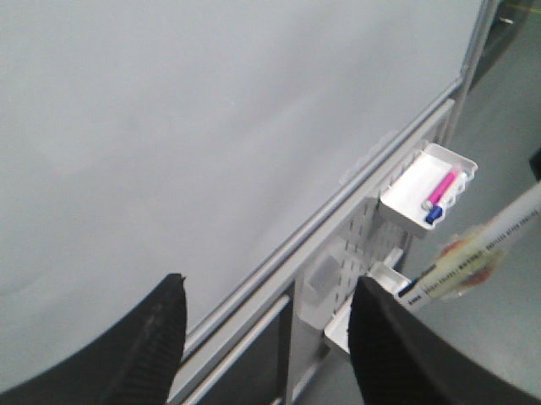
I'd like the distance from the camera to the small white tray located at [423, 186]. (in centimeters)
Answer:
68.0
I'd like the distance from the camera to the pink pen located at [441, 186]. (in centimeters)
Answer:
68.2
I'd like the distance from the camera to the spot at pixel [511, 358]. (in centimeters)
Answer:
123.4
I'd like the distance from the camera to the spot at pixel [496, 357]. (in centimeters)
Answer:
123.5
